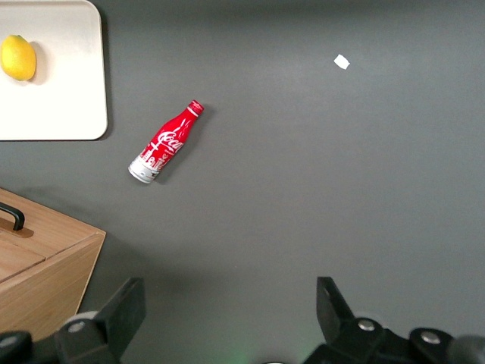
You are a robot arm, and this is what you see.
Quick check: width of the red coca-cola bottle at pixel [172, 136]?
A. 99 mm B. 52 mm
B
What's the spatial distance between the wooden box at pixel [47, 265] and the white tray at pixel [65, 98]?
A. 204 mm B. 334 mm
B
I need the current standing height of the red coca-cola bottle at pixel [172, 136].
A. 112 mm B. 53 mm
B
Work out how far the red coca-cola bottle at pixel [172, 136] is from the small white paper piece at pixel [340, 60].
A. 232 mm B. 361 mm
B
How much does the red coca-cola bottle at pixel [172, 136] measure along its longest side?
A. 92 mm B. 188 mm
B
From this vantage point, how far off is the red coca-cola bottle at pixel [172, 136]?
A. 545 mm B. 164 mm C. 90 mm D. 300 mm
A
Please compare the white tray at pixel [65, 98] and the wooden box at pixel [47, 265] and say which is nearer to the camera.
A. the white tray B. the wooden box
B
